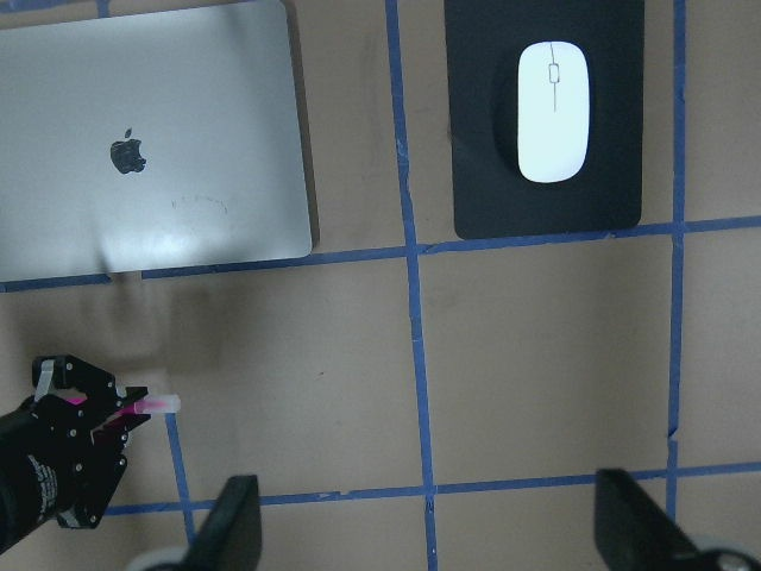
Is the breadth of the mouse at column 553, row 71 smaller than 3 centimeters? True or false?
false

